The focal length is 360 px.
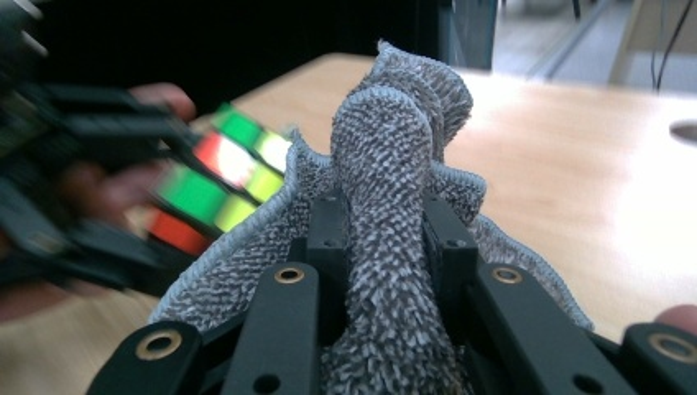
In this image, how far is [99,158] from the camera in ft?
0.55

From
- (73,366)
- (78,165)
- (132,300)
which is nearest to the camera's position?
(78,165)

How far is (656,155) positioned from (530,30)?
8.838ft

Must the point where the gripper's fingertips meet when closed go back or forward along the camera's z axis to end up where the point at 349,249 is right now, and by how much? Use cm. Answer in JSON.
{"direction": "back", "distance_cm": 3.1}

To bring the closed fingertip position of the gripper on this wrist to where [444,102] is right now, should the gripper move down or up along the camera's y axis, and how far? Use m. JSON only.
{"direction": "up", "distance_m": 0.045}

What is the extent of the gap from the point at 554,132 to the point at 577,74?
1601 mm

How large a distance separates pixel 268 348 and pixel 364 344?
2.1 centimetres

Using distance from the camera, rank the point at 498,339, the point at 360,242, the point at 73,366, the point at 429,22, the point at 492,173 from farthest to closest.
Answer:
the point at 429,22, the point at 492,173, the point at 73,366, the point at 360,242, the point at 498,339

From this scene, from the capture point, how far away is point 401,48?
140.2cm

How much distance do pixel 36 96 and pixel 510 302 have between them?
0.652ft

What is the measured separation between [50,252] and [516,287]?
0.447 feet

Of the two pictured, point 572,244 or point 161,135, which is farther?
point 572,244

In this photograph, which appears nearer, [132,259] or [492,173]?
[132,259]

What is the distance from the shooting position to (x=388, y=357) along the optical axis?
6.6 cm

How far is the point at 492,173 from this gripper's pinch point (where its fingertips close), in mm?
256

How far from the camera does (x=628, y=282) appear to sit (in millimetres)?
226

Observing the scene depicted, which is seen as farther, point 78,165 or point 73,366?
point 73,366

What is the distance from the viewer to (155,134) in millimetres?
169

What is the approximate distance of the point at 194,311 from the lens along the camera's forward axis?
0.08 metres

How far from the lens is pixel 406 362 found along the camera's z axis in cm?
6.6

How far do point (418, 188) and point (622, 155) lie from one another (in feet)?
1.10

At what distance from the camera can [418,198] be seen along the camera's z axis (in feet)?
0.29

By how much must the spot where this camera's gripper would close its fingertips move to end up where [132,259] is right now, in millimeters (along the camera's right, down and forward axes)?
(-79, 14, 3)

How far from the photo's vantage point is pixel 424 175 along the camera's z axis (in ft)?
0.32

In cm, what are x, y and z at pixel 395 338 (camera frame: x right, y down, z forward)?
(0.9, 2.7, 6.8)

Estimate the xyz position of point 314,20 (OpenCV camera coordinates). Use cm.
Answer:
(-12.8, -69.0, 139.2)

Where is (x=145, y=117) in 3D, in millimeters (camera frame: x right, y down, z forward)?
(-101, -40, 177)
